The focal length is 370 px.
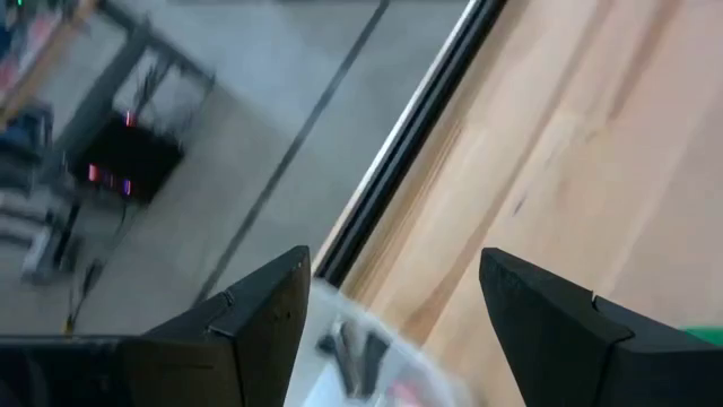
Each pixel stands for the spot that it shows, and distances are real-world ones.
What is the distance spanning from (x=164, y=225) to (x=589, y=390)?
2.552 m

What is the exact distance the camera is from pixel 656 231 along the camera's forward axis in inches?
8.87

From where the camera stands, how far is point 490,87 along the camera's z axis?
1.093 ft

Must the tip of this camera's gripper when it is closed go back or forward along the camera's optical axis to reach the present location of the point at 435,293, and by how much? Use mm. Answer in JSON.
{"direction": "forward", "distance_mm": 176}

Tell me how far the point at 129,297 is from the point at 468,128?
7.975ft

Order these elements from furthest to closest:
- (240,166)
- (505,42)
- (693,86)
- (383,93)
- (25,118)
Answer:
(25,118), (240,166), (383,93), (505,42), (693,86)

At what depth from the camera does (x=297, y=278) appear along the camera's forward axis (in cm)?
9.1

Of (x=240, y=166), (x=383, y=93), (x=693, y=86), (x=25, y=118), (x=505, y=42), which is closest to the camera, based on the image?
(x=693, y=86)

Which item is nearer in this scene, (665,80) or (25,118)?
(665,80)

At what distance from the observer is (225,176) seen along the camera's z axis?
6.970 ft

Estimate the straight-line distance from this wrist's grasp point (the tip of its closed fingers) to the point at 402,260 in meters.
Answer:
0.205

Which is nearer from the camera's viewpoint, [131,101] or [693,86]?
[693,86]

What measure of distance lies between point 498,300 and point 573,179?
211 mm

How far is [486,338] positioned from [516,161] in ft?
0.456

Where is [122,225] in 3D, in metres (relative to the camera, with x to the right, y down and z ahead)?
(-1.708, 0.133, 2.566)

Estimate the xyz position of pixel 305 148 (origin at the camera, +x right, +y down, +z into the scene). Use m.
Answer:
(-0.294, -0.292, 1.840)

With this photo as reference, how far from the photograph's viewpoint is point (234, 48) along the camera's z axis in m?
2.723

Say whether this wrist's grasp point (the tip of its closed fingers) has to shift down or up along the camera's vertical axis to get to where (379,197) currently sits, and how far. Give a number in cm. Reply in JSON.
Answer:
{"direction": "up", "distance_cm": 2.8}

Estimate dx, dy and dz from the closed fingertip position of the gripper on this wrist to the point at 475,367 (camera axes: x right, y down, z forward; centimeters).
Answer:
(6.6, 9.1, 14.0)

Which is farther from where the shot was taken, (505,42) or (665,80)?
(505,42)

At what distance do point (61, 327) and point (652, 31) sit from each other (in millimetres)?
3191

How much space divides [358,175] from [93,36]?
7.216 ft

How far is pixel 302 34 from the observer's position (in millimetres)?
2285

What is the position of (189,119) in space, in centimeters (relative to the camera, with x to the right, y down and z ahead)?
(-125.6, -62.8, 261.5)

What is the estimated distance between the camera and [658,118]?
0.250m

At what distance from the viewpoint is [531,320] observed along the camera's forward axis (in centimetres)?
8.0

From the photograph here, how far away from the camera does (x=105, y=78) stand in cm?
222.9
